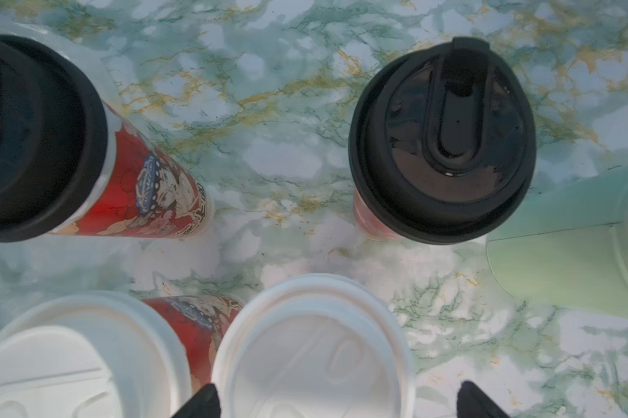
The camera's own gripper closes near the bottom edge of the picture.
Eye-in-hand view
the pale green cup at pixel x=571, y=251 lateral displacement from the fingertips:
Right: 17.3 centimeters
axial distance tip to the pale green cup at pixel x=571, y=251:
11.6 centimeters
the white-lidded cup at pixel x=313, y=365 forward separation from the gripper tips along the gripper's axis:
1.7 centimeters
